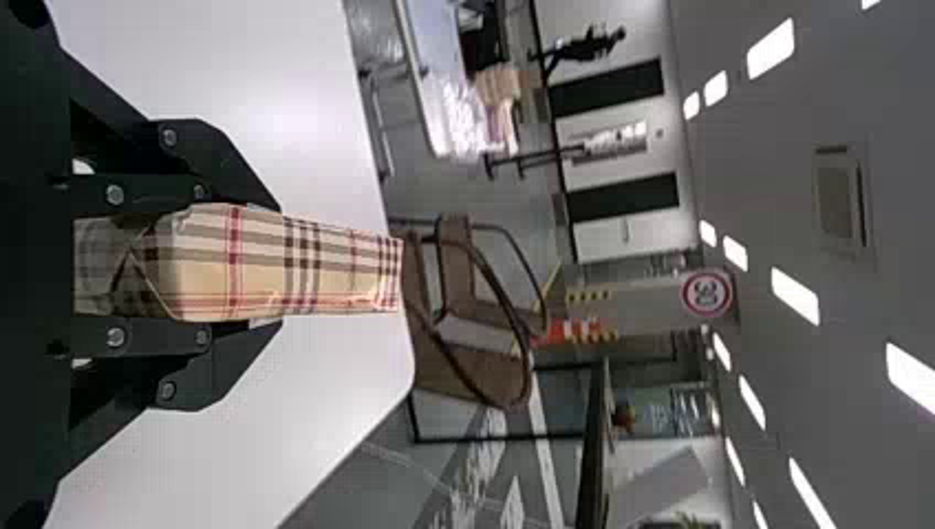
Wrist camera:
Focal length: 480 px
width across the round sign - 0.45m.
